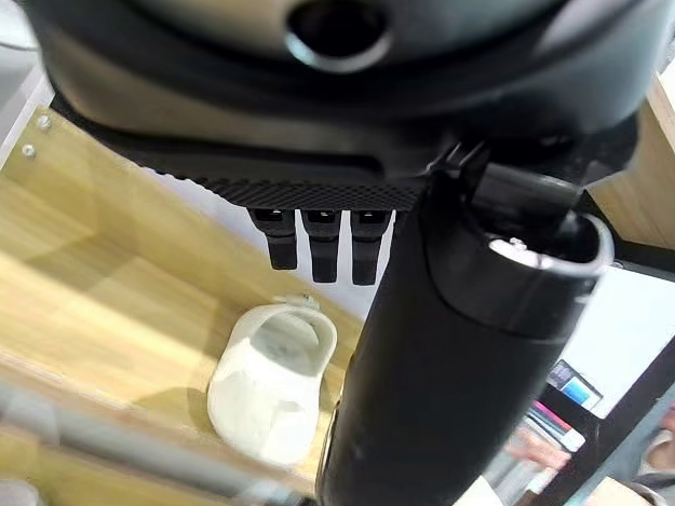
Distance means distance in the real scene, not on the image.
| Euclidean distance the point at (353, 112) to the point at (219, 337) | 37.6 centimetres |
| the point at (82, 305) depth from viewpoint | 29.5 centimetres |
| depth reading for the point at (353, 112) | 4.8 centimetres |
| depth of the point at (296, 84) | 4.6 centimetres |
| relative depth the point at (219, 337) wrt the point at (96, 402) | 14.6 centimetres |
